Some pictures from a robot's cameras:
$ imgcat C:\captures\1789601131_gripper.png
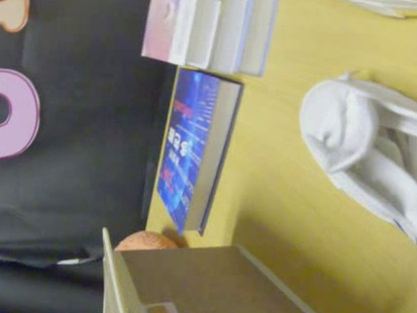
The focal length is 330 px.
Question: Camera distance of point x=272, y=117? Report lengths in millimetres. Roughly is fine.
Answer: 383

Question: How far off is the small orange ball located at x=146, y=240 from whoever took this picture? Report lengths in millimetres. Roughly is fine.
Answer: 549

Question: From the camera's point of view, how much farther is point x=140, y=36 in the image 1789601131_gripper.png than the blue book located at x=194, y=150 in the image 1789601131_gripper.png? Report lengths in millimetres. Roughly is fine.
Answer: 247

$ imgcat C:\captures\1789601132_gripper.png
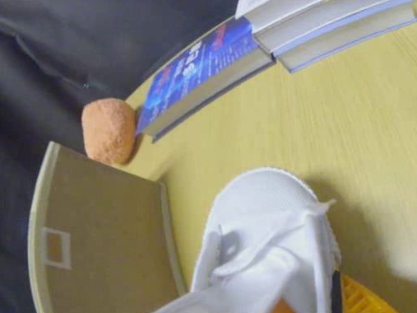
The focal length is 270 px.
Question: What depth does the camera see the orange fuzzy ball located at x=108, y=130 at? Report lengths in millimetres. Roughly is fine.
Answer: 494

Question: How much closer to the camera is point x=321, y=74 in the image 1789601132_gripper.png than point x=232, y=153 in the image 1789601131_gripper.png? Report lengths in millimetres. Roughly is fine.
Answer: 198

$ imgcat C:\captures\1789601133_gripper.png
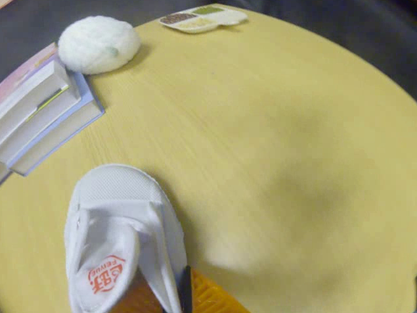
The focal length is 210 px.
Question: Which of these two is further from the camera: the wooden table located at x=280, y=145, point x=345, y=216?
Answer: wooden table located at x=280, y=145

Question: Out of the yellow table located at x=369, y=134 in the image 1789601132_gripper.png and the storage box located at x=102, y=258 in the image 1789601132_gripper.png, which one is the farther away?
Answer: storage box

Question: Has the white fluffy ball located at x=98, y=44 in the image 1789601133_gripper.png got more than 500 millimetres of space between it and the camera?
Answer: No

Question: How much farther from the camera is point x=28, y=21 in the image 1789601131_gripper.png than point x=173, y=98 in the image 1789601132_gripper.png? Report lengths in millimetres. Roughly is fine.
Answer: 219

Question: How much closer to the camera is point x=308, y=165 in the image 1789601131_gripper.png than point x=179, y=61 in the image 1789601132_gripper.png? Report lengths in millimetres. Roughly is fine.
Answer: 145

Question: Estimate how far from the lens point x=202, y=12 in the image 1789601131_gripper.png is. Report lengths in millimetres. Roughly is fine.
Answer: 364

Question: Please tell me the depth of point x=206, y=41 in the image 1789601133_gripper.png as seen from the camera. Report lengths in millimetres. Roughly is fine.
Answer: 339

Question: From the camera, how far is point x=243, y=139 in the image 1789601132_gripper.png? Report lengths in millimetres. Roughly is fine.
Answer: 292

